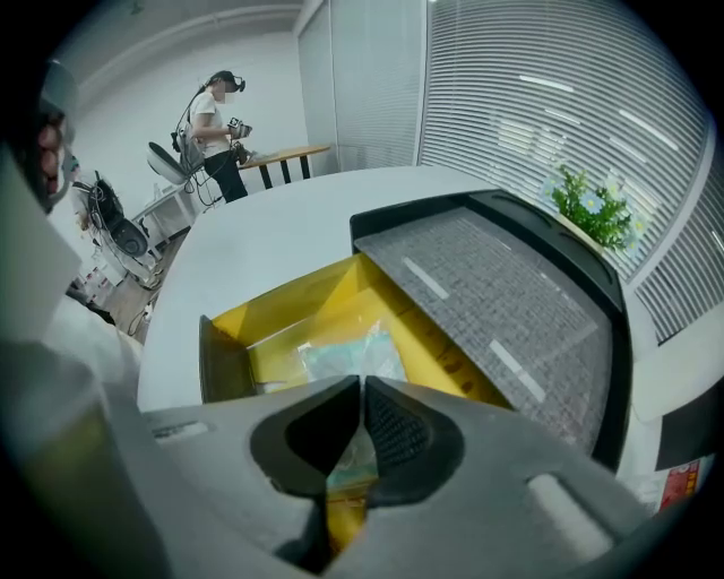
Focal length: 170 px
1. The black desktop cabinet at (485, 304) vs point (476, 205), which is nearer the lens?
The black desktop cabinet at (485, 304).
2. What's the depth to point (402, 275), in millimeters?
101 millimeters.
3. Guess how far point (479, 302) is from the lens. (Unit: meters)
0.086 meters.
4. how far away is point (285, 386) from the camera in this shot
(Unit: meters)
0.110 meters.
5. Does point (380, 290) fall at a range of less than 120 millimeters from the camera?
No.
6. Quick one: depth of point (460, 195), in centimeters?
15.9 centimeters.
